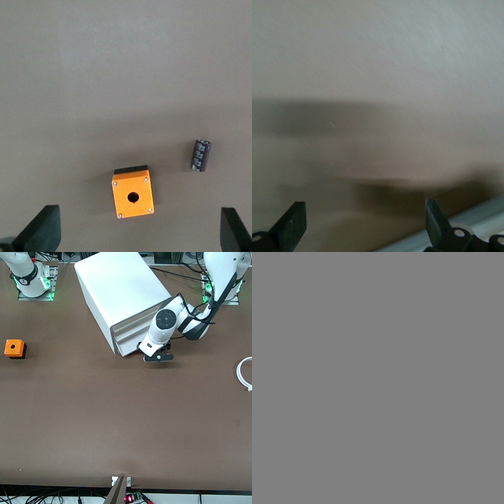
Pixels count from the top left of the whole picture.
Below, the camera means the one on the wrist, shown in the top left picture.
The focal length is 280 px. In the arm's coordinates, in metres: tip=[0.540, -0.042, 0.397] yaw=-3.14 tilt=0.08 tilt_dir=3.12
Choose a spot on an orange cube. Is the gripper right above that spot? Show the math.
Orange cube: pixel (132, 193)
Spot straight below the gripper: (137, 120)
Error right in the picture ≈ -0.014 m
Error up in the picture ≈ -0.134 m
Picture right, in the arm's axes = (cos(yaw), sin(yaw)) = (cos(-3.14), sin(-3.14)) = (-1.000, -0.002)
Picture up, in the arm's axes = (-sin(yaw), cos(yaw)) = (0.002, -1.000)
Move = error right × picture right + error up × picture up = -0.014 × (-1.000, -0.002) + (-0.134) × (0.002, -1.000) = (0.014, 0.134) m
Target = tip + move = (0.540, -0.042) + (0.014, 0.134) = (0.554, 0.092) m
Distance to move = √(0.014² + 0.134²) = 0.135 m
Lined up (within 0.02 m)? 0.135 ≥ 0.02, so no
